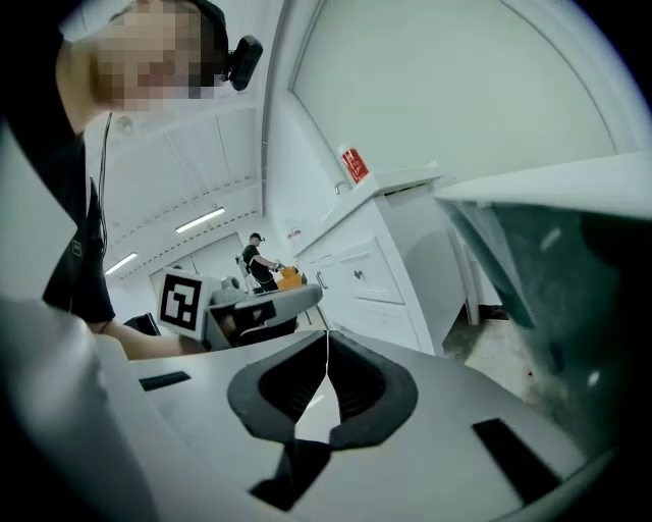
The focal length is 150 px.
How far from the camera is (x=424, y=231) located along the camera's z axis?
0.489 metres

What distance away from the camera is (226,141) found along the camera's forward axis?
71.89 inches

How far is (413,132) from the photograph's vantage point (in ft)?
2.130

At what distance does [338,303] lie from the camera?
0.896 meters

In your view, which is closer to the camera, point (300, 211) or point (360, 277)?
point (360, 277)

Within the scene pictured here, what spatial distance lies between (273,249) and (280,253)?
27.3cm

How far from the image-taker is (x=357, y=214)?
443mm

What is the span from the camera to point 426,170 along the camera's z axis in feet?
1.536

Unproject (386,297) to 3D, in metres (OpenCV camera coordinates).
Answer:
(0.195, 0.135, 0.488)

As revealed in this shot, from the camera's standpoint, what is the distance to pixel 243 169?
2712 mm

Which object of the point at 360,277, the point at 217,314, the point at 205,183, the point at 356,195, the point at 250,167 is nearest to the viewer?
the point at 217,314

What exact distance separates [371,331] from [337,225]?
52.9 centimetres

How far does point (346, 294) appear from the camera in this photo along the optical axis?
74.2 cm

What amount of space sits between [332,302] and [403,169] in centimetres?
83.5

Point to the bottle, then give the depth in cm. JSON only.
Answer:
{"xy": [354, 163], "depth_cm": 46.6}

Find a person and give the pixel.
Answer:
(254, 257)

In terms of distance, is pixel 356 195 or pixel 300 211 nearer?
pixel 356 195

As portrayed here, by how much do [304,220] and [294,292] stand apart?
206.8 cm

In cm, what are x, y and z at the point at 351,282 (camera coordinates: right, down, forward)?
(10.2, 11.2, 65.4)
